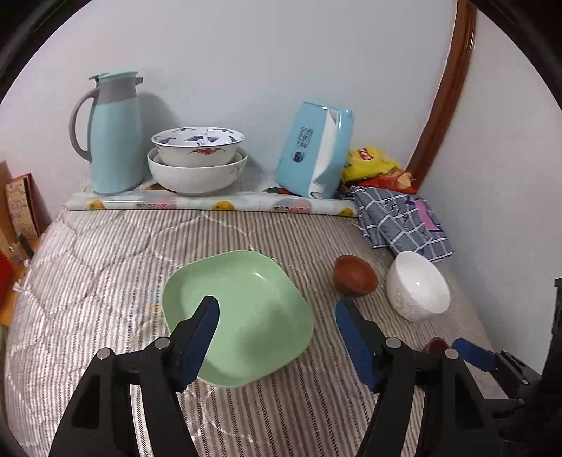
Q: Is the white bowl at x=418, y=287 more in the foreground than the green square plate at x=242, y=316?
1: Yes 2: No
A: 2
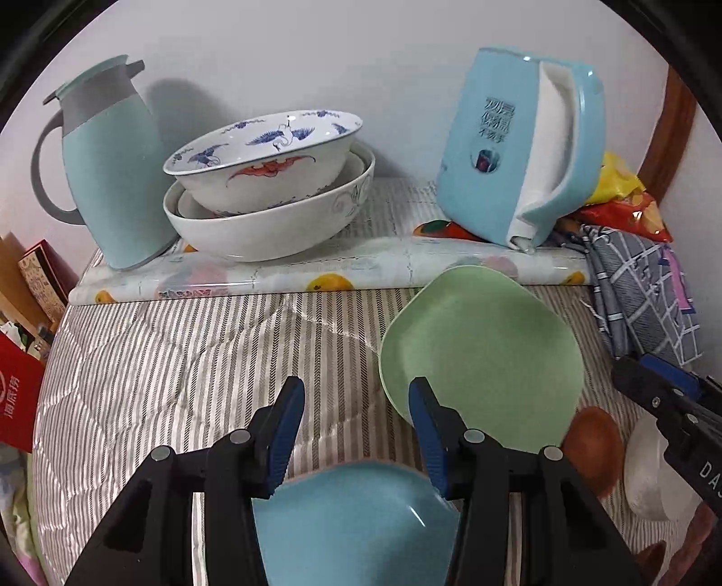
Q: Is the spot at x=191, y=322 more in the foreground than the blue plate at x=357, y=523?
1: No 2: Yes
A: 1
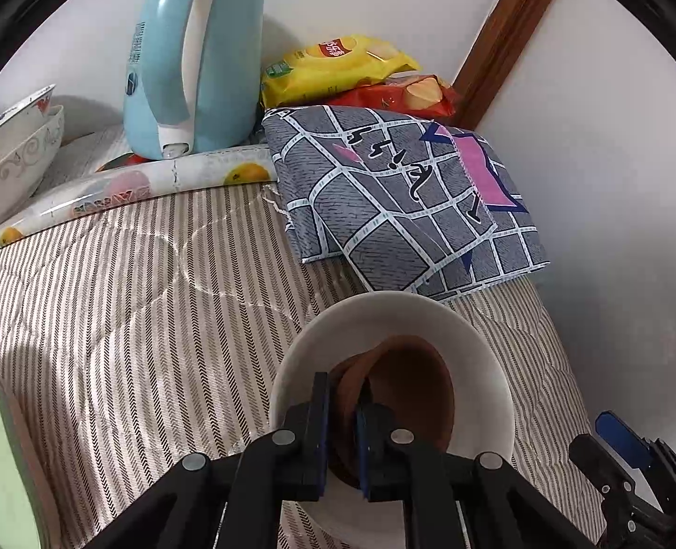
Q: Is the spot at x=276, y=139 more in the foreground than the small brown bowl at x=410, y=390?
1: Yes 2: No
A: 2
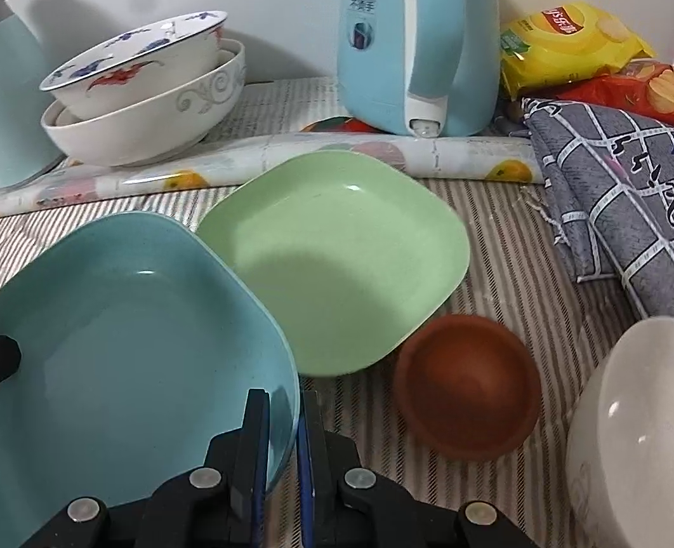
Q: Is the teal square plate at x=129, y=341 more in the foreground than the brown bowl at x=468, y=385?
1: No 2: Yes
A: 2
